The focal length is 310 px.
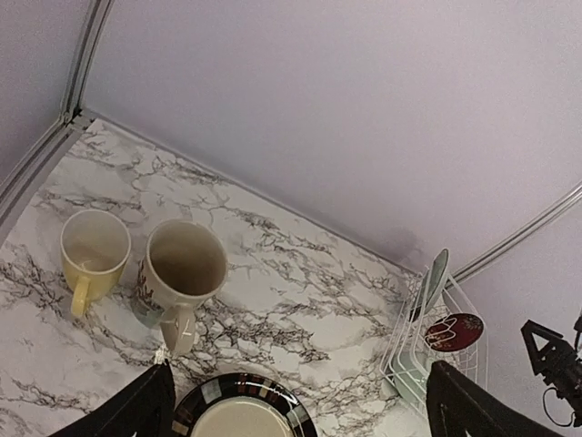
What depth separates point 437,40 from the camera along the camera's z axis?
43.3 cm

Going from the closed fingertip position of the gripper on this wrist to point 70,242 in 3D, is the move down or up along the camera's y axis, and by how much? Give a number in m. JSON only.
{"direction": "up", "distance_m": 0.033}

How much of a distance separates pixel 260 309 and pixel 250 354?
0.270 feet

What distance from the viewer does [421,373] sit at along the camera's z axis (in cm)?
52.4

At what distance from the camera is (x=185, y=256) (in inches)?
13.79

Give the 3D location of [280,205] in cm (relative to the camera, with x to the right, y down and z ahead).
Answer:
(-3.8, -4.4, 70.3)

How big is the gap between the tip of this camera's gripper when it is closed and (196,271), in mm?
287

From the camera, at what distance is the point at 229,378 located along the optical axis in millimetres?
358

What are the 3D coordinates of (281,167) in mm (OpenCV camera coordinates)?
(-32, -118, 636)

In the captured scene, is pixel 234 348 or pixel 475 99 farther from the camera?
pixel 475 99

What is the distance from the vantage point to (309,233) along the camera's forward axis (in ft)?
2.27

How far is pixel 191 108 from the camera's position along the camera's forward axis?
0.53m

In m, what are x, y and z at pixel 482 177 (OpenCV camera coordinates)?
(0.458, -0.117, 0.658)

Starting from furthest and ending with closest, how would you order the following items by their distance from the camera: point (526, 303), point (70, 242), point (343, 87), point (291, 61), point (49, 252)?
point (526, 303) → point (343, 87) → point (291, 61) → point (49, 252) → point (70, 242)

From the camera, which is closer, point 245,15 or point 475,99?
point 245,15

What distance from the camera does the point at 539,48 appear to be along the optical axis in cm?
41.0

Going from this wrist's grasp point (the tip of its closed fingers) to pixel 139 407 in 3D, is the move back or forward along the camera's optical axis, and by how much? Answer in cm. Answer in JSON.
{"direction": "back", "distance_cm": 2.4}

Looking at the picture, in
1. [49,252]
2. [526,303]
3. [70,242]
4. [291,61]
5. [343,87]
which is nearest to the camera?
[70,242]

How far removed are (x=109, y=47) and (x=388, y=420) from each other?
87.2cm

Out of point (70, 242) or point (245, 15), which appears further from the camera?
point (245, 15)

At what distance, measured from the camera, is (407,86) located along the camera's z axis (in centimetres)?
50.3

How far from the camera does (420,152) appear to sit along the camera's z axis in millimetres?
610

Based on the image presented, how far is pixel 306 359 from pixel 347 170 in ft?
1.28

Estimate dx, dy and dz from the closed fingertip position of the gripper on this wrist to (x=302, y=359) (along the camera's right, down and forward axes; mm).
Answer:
(8, 171, 386)

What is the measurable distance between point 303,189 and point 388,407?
1.636 ft

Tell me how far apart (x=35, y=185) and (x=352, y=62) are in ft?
1.81

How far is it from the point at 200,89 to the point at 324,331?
1.628 ft
